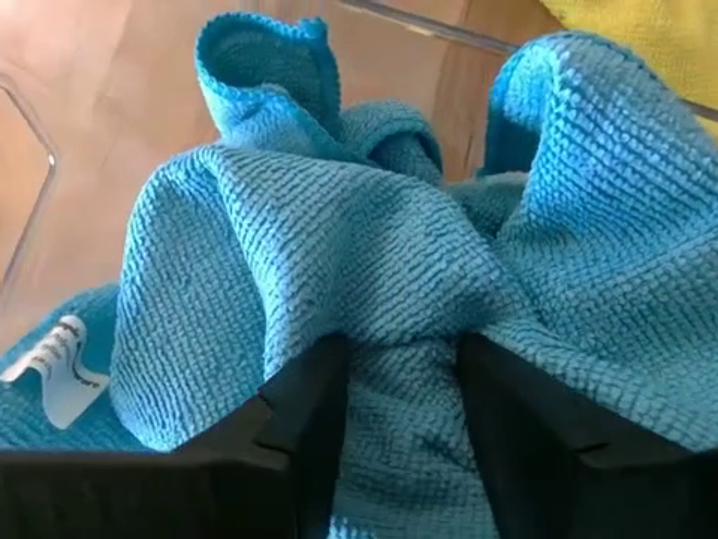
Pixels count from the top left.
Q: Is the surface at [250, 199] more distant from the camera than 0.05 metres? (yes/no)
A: Yes.
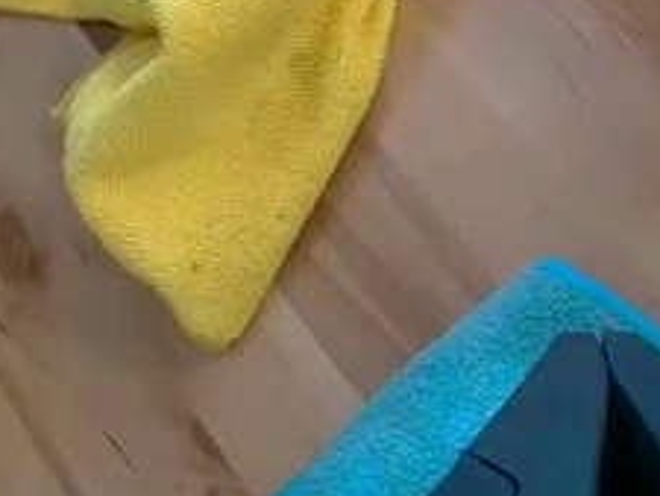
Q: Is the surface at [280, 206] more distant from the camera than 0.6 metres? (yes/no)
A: No.
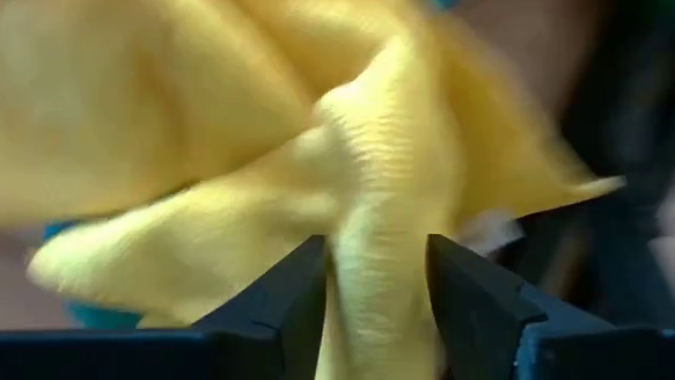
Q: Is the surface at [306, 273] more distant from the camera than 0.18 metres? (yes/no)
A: No.
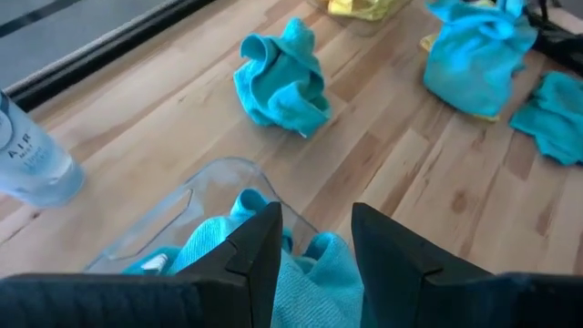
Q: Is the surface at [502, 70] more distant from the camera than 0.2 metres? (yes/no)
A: Yes.
